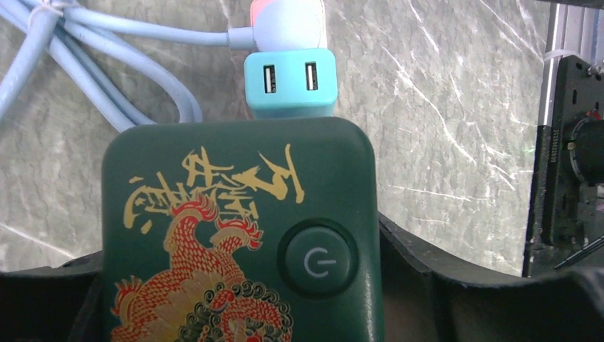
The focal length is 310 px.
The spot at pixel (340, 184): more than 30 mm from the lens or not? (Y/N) Y.
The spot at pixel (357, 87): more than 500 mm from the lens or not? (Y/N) N.
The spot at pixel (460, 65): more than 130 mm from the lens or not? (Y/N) Y.
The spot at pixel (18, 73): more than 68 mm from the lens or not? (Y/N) Y.
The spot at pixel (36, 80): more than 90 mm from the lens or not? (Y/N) Y.
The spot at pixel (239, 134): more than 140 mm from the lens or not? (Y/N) N.
